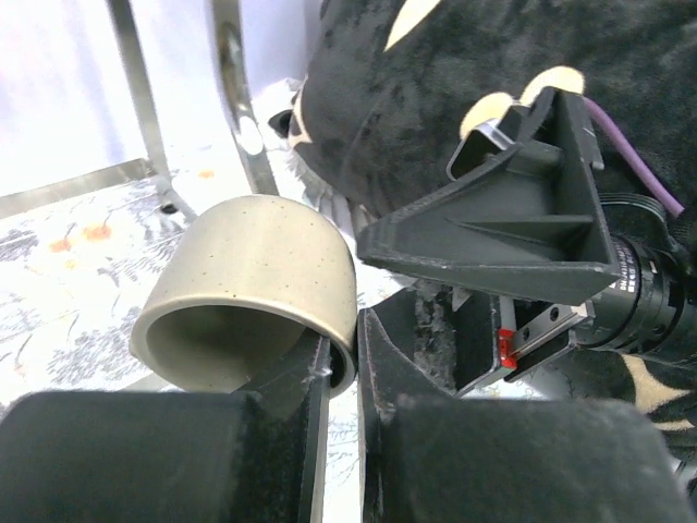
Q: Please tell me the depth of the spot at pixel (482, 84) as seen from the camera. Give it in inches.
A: Close to 14.5 inches.
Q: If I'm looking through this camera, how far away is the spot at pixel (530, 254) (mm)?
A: 146 millimeters.
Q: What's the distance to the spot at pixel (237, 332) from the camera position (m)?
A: It's roughly 0.153 meters from the lens.
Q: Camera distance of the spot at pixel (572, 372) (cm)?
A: Estimated at 40.2 centimeters.
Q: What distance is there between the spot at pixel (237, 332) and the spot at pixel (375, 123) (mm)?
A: approx 341 millimeters
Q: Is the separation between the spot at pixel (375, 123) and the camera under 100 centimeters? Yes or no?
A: Yes.
